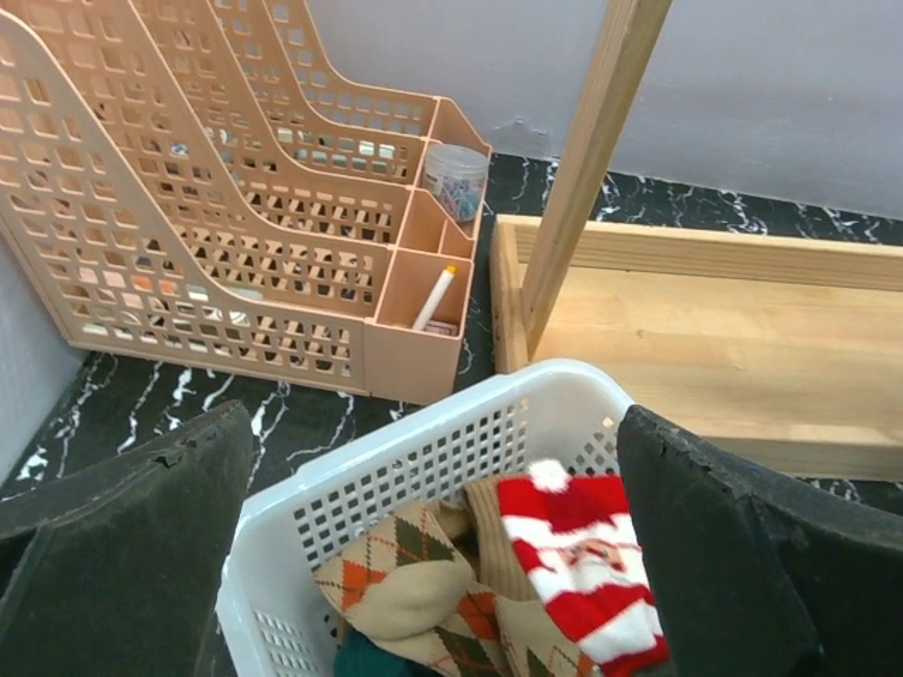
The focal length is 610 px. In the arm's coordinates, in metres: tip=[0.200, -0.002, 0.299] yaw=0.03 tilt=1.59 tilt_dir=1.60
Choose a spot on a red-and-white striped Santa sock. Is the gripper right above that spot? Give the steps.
Red-and-white striped Santa sock: pixel (565, 514)
Where the gripper would land: (403, 646)
Gap right in the image ≈ 0.071 m
Gap up in the image ≈ 0.043 m
Image right, in the arm's axes = (cos(yaw), sin(yaw)) = (cos(0.03), sin(0.03)) = (1.000, 0.030)
Image up, in the arm's axes = (-sin(yaw), cos(yaw)) = (-0.030, 1.000)
Move = gap right · image right + gap up · image up = 0.071 · (1.000, 0.030) + 0.043 · (-0.030, 1.000) = (0.070, 0.045) m
Target = tip + move = (0.200, -0.002) + (0.070, 0.045) = (0.270, 0.043) m
Distance to move = √(0.070² + 0.045²) = 0.083 m
Lined up (within 0.02 m)? 0.083 ≥ 0.02, so no
